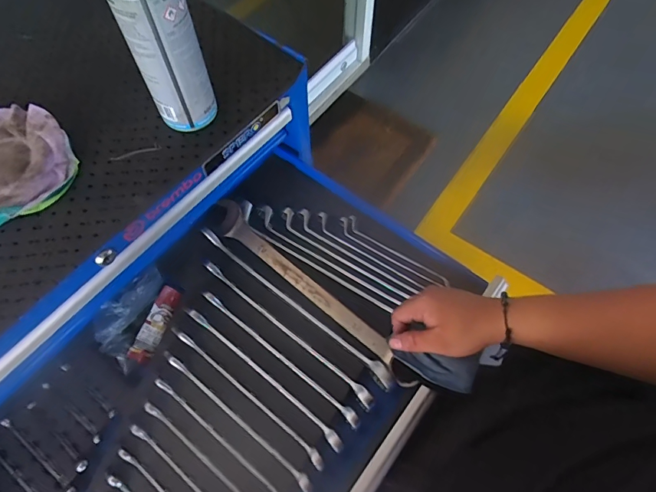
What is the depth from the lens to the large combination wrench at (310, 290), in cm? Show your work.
Opposite edges: (219, 202), (391, 362)
True size across the view ≈ 30.9 cm
Size in pixels = √((391 - 219)² + (362 - 202)²) = 235 px
Focal length ≈ 430 px
Depth = focal length × true size / size in pixels = 430 × 30.9 / 235 = 56.5 cm
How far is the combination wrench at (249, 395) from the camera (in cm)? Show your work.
Opposite edges: (178, 330), (322, 466)
True size across the view ≈ 23.7 cm
Size in pixels = √((322 - 178)² + (466 - 330)²) = 198 px
Depth = focal length × true size / size in pixels = 430 × 23.7 / 198 = 51.5 cm
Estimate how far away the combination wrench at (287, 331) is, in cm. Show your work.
Opposite edges: (207, 261), (370, 401)
True size across the view ≈ 27.1 cm
Size in pixels = √((370 - 207)² + (401 - 261)²) = 215 px
Depth = focal length × true size / size in pixels = 430 × 27.1 / 215 = 54.2 cm
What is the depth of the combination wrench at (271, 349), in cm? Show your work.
Opposite edges: (207, 292), (357, 423)
True size across the view ≈ 24.6 cm
Size in pixels = √((357 - 207)² + (423 - 292)²) = 199 px
Depth = focal length × true size / size in pixels = 430 × 24.6 / 199 = 53.2 cm
